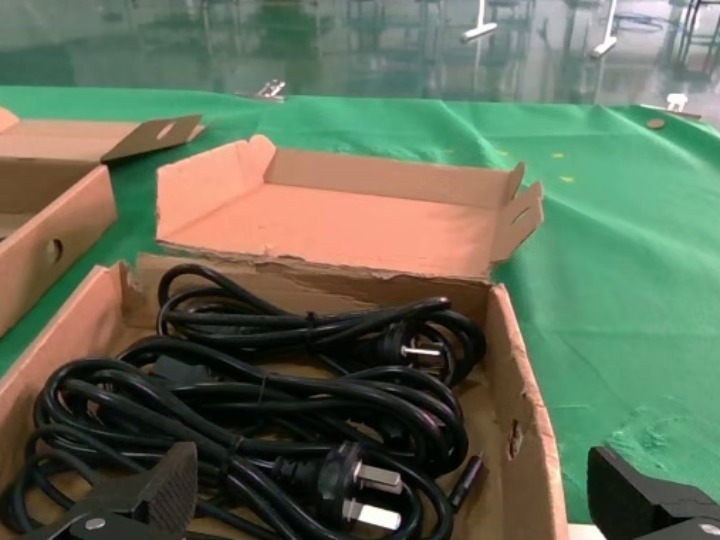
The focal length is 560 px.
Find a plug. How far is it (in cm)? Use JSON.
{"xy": [333, 481], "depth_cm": 22.8}
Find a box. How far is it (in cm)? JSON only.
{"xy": [23, 182], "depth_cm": 47.5}
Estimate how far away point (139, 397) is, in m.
0.27
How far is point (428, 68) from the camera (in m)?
3.42
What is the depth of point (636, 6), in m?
4.53
